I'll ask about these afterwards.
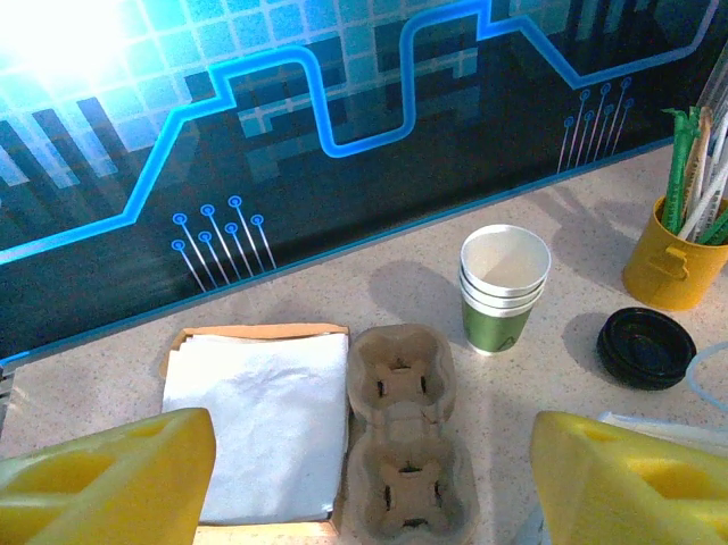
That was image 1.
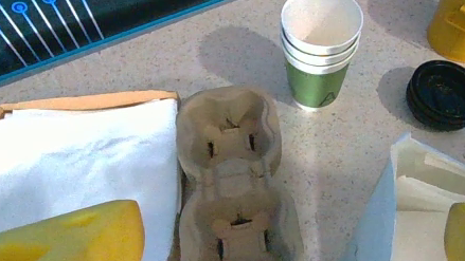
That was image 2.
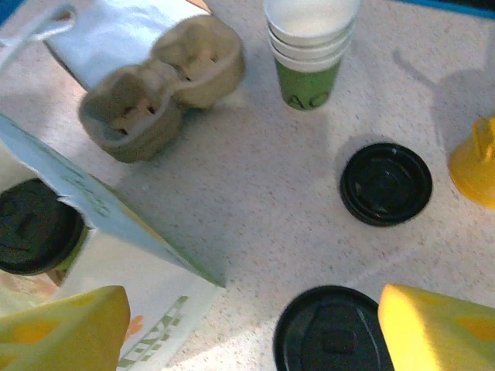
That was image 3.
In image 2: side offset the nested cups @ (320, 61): 0.028 m to the right
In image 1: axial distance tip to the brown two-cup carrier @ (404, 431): 0.224 m
